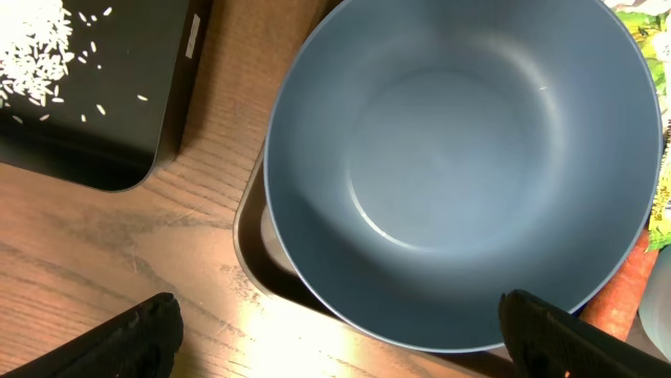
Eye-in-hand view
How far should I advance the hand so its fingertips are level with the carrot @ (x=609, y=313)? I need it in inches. About 3.5 in
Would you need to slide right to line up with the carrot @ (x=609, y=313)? Yes
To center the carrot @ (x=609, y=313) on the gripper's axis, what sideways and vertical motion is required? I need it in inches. 6.9 in to the right, then 3.7 in down
